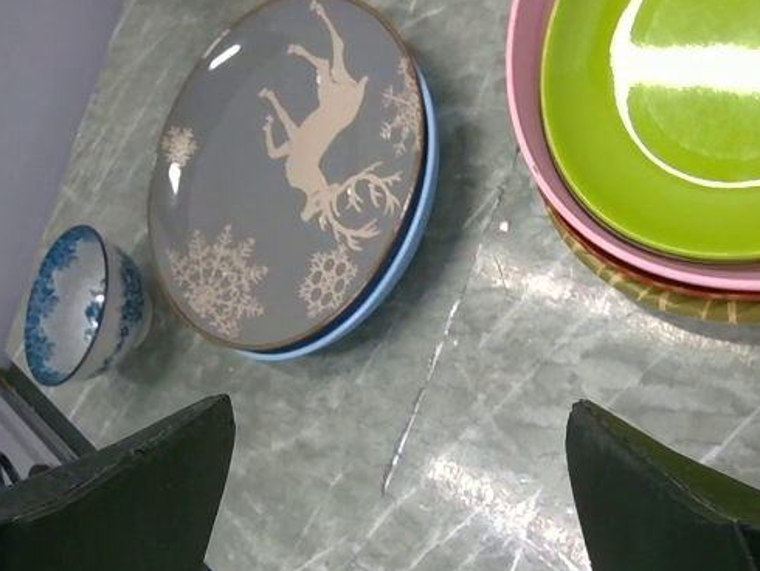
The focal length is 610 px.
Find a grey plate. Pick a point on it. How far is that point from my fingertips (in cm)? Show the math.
Where the fingertips would meet: pixel (394, 414), depth ≈ 14.9 cm
Grey plate: pixel (289, 169), depth ≈ 36.8 cm
Forward = object depth − fingertip depth = 36.8 − 14.9 = 21.9 cm
Right of the fingertips ≈ -7.2 cm
Down from the fingertips ≈ -12.1 cm
Distance = √(forward² + right² + down²) = √(21.9² + (-7.2)² + (-12.1)²) = 26.0 cm
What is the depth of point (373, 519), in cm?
31.7
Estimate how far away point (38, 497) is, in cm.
8.4
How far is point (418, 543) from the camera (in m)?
0.299
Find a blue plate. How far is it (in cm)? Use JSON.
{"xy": [379, 294], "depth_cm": 30.2}
